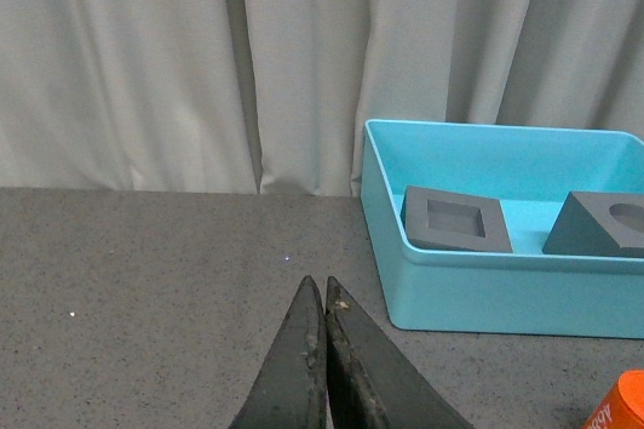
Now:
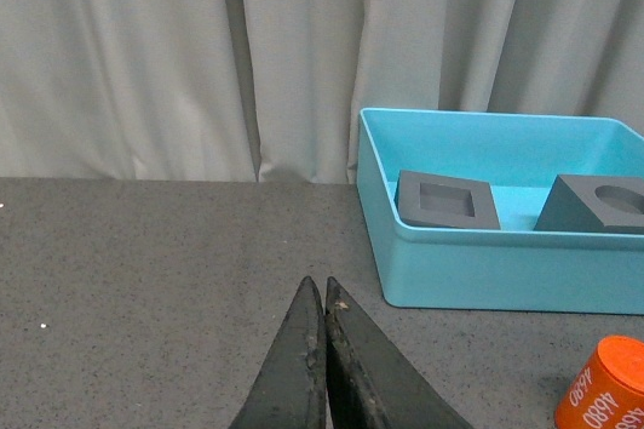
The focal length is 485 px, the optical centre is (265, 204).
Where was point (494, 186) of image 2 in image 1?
[504, 202]
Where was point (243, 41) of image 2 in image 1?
[245, 51]
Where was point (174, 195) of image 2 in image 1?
[173, 208]
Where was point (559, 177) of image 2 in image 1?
[572, 194]
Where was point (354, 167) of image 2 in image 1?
[358, 180]
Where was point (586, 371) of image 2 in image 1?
[605, 407]
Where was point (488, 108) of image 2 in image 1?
[497, 120]
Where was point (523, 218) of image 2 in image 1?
[533, 234]
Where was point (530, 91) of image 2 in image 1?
[541, 103]
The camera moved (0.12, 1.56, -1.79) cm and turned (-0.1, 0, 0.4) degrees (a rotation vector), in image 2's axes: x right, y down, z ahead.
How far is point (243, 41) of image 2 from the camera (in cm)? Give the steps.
Match in image 1: (245, 51)
Lens distortion: small
With the camera's turn undone = (245, 51) rotated by (0.1, 0, -0.4) degrees = (244, 50)
Disparity in y = 50 - 41 = 9 px, too small to triangulate
Estimated depth ≈ 54.8 cm
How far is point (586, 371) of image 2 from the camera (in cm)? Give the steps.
Match in image 1: (605, 407)
Lens distortion: small
With the camera's turn undone = (605, 407) rotated by (0.1, 0, -0.4) degrees = (606, 404)
Disparity in y = 404 - 371 = 33 px
Pixels from centre = 404 - 204 = 200 px
Depth = (focal length × move down - pixels from centre × move ahead) / disparity = (485 × 1.56 - 200 × (-1.79)) / 33 = (756.6 - (-358)) / 33 = 1114.6 / 33 = 33.8 cm
